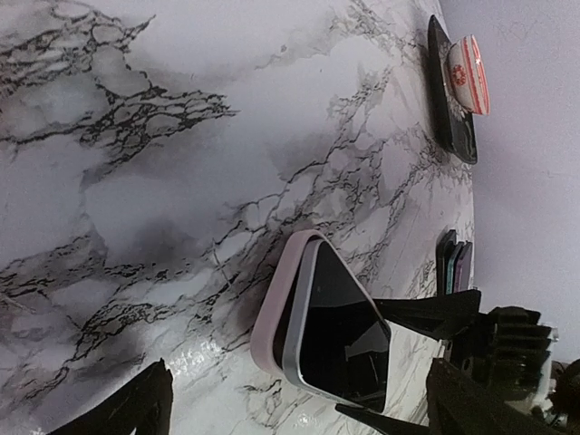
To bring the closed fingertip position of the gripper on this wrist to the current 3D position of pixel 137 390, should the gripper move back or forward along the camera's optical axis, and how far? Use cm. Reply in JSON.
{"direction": "back", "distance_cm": 2.1}

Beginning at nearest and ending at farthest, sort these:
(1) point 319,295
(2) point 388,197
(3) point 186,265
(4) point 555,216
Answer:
1. (3) point 186,265
2. (1) point 319,295
3. (2) point 388,197
4. (4) point 555,216

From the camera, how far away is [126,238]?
0.098 metres

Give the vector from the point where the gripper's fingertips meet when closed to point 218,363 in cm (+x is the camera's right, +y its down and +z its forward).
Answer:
(-3.6, 1.1, 3.5)

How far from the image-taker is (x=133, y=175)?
10.0cm

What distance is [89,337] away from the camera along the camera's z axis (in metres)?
0.086

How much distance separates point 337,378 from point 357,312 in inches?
1.77

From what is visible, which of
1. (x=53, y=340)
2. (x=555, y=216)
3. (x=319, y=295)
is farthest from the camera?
(x=555, y=216)

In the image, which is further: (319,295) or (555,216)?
(555,216)

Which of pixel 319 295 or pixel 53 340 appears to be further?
pixel 319 295

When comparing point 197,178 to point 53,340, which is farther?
point 197,178

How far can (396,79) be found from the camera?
266mm

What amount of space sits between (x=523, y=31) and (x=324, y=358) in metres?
0.729

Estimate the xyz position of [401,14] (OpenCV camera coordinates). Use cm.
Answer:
(12.5, -25.0, 29.1)

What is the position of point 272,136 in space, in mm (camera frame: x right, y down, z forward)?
(-12, -44, 150)

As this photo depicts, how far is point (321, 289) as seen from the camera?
0.485 ft

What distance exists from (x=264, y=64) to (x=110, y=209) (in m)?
0.104

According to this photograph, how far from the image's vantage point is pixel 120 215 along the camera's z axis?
9.7cm

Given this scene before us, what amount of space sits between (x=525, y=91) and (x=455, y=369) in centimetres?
67.3

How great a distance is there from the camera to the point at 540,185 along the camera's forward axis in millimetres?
507

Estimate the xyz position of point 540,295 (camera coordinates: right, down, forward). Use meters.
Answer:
(0.575, 0.170, 0.546)

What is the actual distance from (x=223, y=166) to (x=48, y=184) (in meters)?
0.073

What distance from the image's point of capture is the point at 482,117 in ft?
1.821

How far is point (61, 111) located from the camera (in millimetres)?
77

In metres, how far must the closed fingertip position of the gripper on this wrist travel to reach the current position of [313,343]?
0.047

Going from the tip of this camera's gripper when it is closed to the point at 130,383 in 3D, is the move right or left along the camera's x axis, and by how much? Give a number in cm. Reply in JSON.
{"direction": "left", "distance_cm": 5.0}

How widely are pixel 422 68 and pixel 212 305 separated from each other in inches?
14.46
